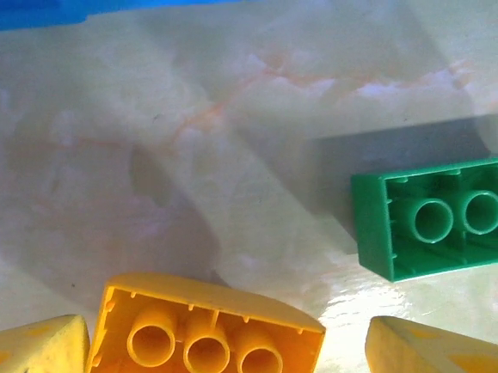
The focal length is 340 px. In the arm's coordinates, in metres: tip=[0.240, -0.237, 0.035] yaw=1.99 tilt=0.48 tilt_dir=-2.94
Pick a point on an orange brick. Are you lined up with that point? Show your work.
Orange brick: at (205, 344)
Spot straight below the gripper: (225, 308)
Offset right in the image ≈ -0.005 m
Offset up in the image ≈ -0.013 m
Image right, in the arm's axes = (cos(yaw), sin(yaw)) = (cos(1.99), sin(1.99)) = (-0.407, 0.913)
Image up, in the arm's axes = (-sin(yaw), cos(yaw)) = (-0.913, -0.407)
Move = offset right × image right + offset up × image up = -0.005 × (-0.407, 0.913) + (-0.013) × (-0.913, -0.407) = (0.014, 0.001) m
New position = tip + move = (0.240, -0.237) + (0.014, 0.001) = (0.254, -0.236) m
Distance to move = √(0.014² + 0.001²) = 0.014 m
Lined up (within 0.02 m)? 0.014 < 0.02, so yes
